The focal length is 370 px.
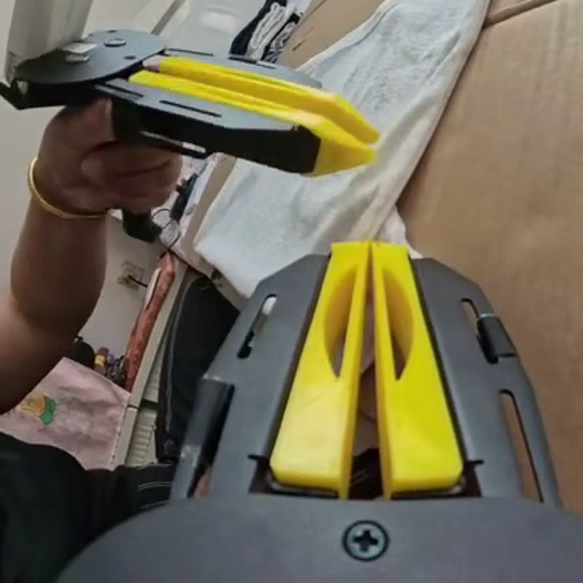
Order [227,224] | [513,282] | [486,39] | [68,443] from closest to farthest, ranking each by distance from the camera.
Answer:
[513,282], [486,39], [227,224], [68,443]

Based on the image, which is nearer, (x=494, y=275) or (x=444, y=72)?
(x=494, y=275)

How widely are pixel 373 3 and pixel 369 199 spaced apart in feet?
3.848

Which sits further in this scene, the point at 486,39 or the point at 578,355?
the point at 486,39

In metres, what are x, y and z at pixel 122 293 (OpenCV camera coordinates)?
(-2.207, 0.053, 4.674)

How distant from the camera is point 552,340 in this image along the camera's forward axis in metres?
0.300

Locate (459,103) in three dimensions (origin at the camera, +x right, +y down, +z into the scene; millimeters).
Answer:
(272, -314, 525)

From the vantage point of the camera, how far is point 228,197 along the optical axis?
5.668 ft

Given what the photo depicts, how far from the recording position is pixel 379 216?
0.575 meters

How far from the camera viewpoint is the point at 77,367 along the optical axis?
371.2cm

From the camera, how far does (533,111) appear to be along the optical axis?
37.7 cm

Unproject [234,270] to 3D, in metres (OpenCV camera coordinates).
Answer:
(-0.193, -0.069, 1.253)

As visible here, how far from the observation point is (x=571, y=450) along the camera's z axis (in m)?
0.251

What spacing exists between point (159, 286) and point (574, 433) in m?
4.022

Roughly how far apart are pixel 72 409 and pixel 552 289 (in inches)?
178.48

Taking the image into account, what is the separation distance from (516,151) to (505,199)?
6.8 cm

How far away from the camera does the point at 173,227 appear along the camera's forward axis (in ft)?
11.961

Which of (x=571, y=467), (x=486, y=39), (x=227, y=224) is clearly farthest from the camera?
(x=227, y=224)

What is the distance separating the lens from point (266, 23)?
2899 millimetres

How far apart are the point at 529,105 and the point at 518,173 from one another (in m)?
0.107

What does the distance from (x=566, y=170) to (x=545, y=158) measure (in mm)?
38

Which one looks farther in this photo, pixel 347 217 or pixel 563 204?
pixel 347 217

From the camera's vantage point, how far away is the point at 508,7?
1.512 ft
